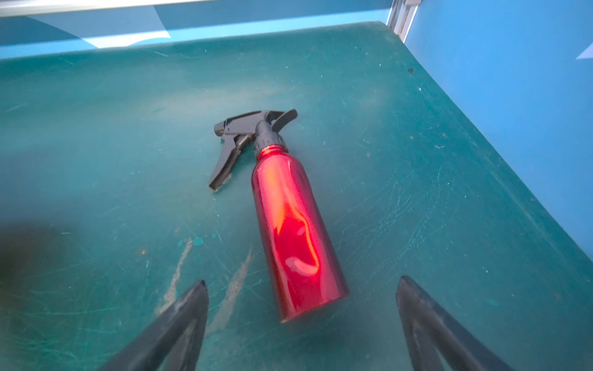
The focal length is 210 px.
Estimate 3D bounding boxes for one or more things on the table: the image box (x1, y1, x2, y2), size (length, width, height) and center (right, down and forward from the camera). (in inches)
red spray bottle: [209, 109, 349, 322], [7.0, 3.5, 1.7], [-1.2, 0.2, 7.1] in

